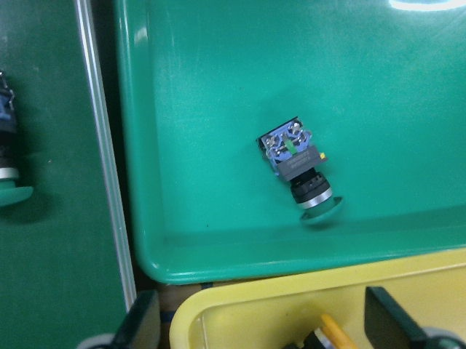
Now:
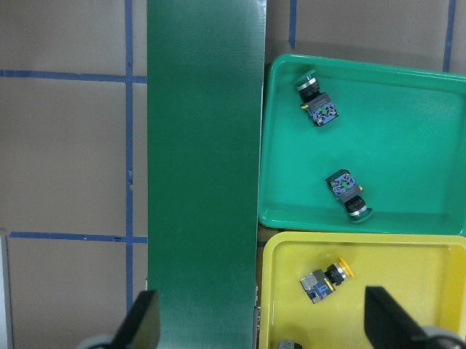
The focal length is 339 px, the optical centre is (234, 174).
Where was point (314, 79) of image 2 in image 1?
out of view
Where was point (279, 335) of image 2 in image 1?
out of view
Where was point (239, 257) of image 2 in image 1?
out of view
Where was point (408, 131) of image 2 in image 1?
[402, 61]
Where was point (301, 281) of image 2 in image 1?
out of view
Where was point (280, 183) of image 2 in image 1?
[186, 196]
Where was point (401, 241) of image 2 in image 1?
[432, 266]
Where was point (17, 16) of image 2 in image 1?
out of view
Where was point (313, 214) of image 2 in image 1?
[259, 244]
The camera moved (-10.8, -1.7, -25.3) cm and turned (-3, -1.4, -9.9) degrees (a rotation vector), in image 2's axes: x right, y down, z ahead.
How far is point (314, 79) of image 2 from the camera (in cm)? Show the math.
In image 1: out of view, so can't triangulate
Depth by eye ≈ 49.0 cm
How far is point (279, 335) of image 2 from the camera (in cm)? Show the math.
In image 1: out of view, so can't triangulate
Depth by eye ≈ 56.9 cm
